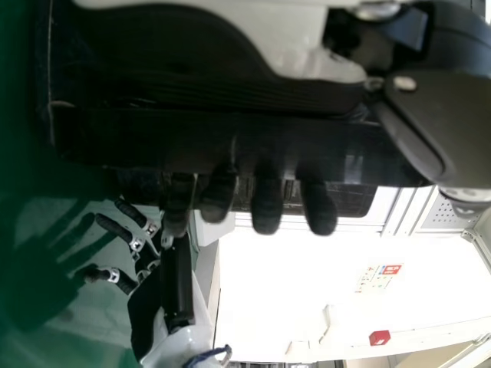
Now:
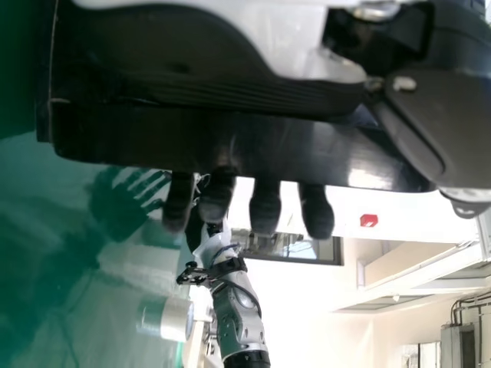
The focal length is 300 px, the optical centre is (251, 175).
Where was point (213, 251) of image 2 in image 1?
[177, 362]
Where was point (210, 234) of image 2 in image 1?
[172, 332]
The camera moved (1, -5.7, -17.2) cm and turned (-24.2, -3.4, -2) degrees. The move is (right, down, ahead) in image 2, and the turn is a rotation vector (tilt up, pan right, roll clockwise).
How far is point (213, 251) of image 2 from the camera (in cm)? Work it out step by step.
Match in image 1: (177, 362)
Lens distortion: too large to triangulate
Estimated depth ≈ 37.2 cm
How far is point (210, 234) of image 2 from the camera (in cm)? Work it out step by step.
Match in image 1: (172, 332)
Lens distortion: too large to triangulate
Estimated depth ≈ 38.0 cm
